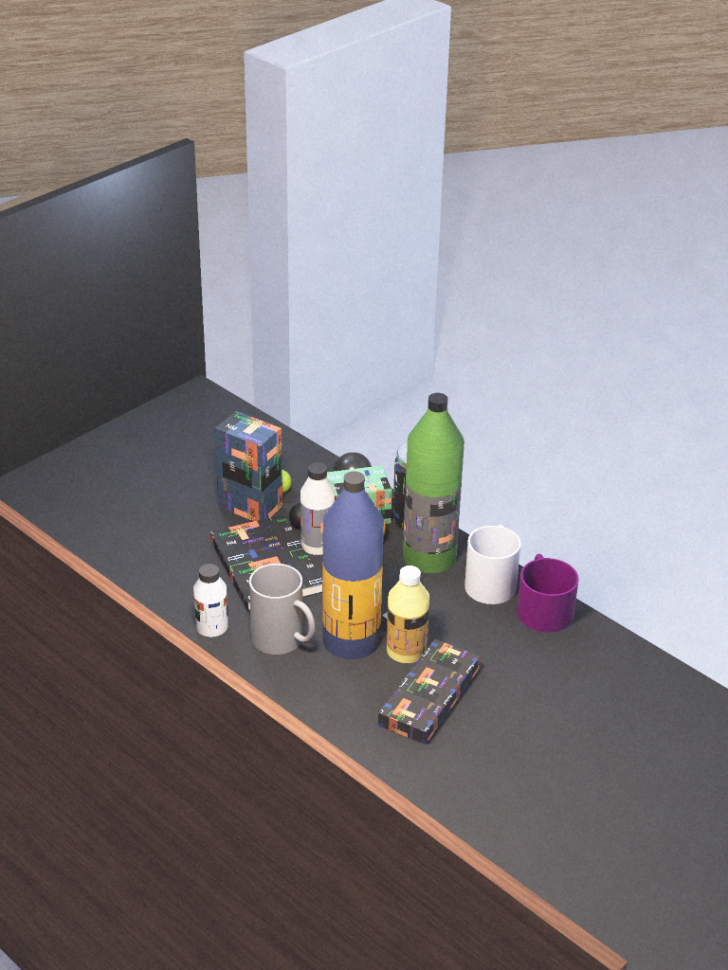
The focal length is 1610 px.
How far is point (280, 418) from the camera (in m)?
4.283
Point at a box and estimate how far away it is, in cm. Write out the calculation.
Location: (248, 466)
Opposite edges: (247, 416), (249, 519)
Size in the image = sqrt((249 - 247)**2 + (519 - 416)**2) = 103 px
Actual size ~ 17.6 cm
Distance = focal length * actual size / size in the image = 1610 * 17.6 / 103 = 275.1 cm
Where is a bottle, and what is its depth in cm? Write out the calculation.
Location: (353, 571)
Opposite edges: (324, 564), (382, 565)
Size in the image = sqrt((382 - 324)**2 + (565 - 564)**2) = 58 px
Actual size ~ 8.6 cm
Distance = focal length * actual size / size in the image = 1610 * 8.6 / 58 = 238.7 cm
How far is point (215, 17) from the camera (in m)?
5.303
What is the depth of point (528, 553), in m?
4.026
